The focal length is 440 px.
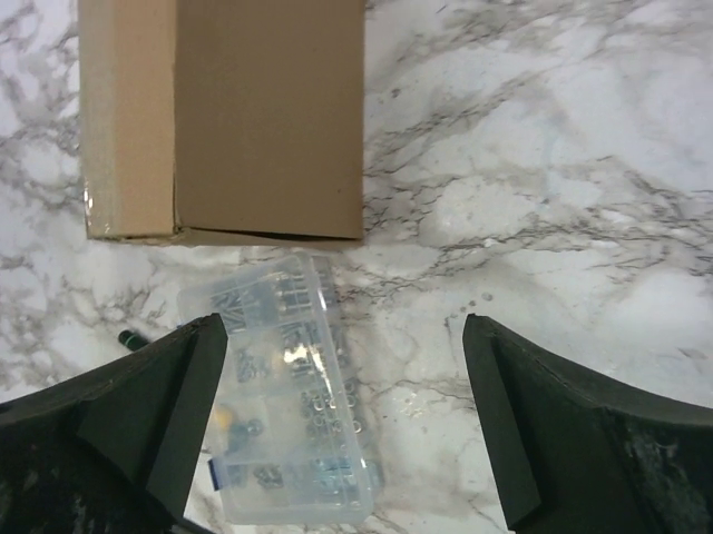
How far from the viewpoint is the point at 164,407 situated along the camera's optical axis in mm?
106

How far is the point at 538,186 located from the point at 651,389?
14.6cm

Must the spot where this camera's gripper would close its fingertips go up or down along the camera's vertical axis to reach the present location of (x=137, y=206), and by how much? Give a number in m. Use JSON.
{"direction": "up", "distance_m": 0.047}

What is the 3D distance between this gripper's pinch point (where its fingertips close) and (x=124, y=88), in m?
0.147

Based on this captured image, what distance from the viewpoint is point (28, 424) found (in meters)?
0.065

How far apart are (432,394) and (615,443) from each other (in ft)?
0.899

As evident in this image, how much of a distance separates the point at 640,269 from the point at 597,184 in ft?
0.195

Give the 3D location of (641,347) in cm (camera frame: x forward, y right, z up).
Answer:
(26.9, 17.5, -4.8)

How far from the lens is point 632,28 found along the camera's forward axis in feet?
0.870

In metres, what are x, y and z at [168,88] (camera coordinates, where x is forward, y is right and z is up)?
(0.182, -0.080, 0.076)

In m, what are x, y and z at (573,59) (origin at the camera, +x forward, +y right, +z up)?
(0.279, 0.138, 0.136)

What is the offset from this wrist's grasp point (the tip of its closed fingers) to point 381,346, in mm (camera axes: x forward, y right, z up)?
(194, 23, -41)

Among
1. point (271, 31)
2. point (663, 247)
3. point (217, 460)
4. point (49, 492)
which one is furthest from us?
point (217, 460)

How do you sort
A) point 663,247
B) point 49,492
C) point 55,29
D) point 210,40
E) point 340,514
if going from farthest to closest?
1. point 55,29
2. point 340,514
3. point 663,247
4. point 210,40
5. point 49,492

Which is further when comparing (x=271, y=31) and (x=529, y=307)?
(x=529, y=307)

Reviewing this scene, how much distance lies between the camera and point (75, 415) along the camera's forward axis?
0.074 meters

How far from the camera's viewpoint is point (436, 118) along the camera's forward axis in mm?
319

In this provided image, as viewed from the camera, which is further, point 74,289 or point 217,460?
point 74,289

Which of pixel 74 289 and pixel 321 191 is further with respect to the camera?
pixel 74 289

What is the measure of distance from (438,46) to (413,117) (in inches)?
2.08

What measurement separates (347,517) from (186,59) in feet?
1.004

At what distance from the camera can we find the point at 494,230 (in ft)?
0.997

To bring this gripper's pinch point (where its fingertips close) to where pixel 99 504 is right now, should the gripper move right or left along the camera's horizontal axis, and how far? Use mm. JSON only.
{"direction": "left", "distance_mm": 43}

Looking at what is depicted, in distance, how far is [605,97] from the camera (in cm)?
27.2

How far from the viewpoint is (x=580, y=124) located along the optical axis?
279 mm

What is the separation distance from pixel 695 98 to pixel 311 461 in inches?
14.51

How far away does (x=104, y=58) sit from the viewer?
0.196 meters
